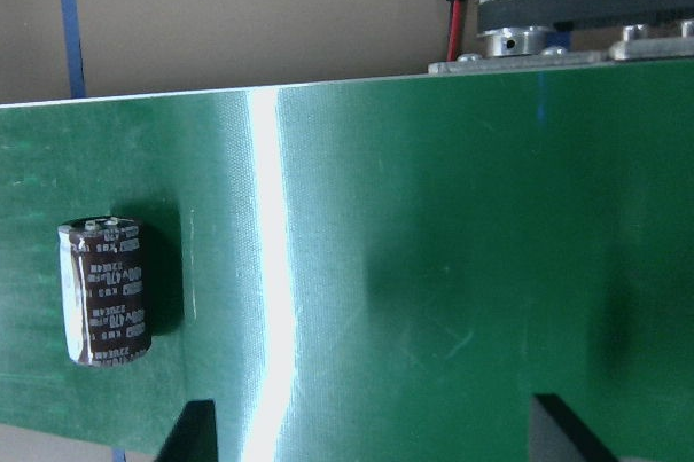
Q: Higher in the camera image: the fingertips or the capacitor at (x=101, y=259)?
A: the capacitor at (x=101, y=259)
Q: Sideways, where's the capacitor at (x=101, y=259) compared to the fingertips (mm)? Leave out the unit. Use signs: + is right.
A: -96
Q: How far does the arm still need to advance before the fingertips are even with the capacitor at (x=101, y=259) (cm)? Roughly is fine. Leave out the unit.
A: 4
